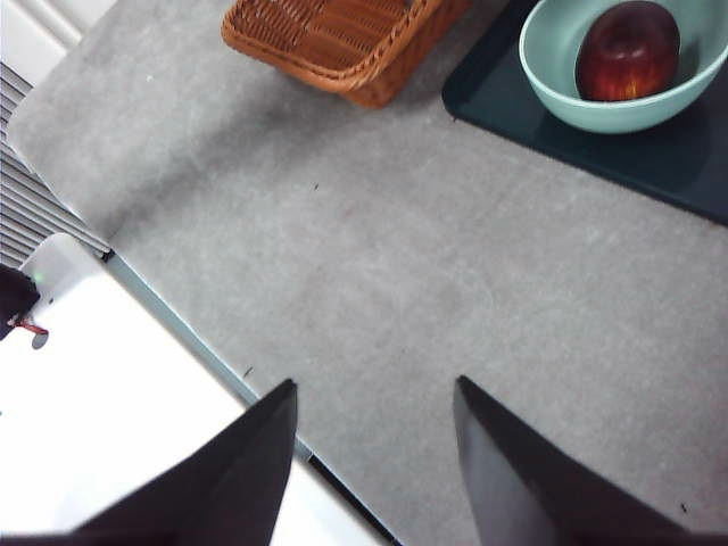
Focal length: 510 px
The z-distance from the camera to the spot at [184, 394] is 38 centimetres.
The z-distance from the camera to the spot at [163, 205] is 48 centimetres.
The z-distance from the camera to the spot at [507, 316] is 32 centimetres.
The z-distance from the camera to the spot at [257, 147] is 47 centimetres.
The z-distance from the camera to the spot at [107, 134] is 56 centimetres.
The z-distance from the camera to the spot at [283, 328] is 37 centimetres.
